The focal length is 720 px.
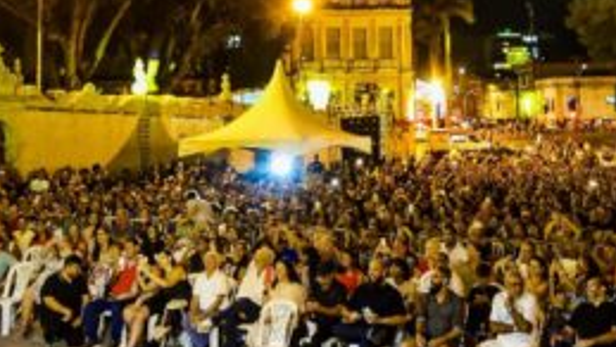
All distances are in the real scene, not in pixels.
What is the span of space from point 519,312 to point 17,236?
8.38 m

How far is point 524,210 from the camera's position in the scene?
11.5 meters

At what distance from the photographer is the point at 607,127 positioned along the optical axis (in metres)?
50.9

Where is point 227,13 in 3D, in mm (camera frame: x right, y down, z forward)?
(-3185, -6572, 29336)

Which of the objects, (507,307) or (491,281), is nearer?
(507,307)

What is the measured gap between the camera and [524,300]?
6.73 metres

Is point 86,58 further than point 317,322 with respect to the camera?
Yes

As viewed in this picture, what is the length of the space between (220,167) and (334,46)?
87.5ft

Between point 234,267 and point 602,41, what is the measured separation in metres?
37.5

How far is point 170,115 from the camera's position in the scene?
27052 millimetres

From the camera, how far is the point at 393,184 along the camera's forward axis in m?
16.2

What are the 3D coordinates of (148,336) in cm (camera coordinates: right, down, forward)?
(-181, 188, 897)

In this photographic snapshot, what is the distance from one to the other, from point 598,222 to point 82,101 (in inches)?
673

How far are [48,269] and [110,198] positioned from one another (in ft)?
18.8

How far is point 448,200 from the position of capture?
43.3ft

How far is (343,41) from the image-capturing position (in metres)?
48.1

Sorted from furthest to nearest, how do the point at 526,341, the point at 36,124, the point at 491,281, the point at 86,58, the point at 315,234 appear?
the point at 86,58
the point at 36,124
the point at 315,234
the point at 491,281
the point at 526,341

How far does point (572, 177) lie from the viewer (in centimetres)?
1698

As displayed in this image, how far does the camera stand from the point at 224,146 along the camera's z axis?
14.3 m

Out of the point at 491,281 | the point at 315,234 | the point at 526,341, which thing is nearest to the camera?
the point at 526,341

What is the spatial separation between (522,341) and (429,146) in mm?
32944

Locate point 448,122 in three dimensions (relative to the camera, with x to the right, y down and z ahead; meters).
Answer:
(9.86, -3.57, 48.97)

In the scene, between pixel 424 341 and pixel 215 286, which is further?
pixel 215 286
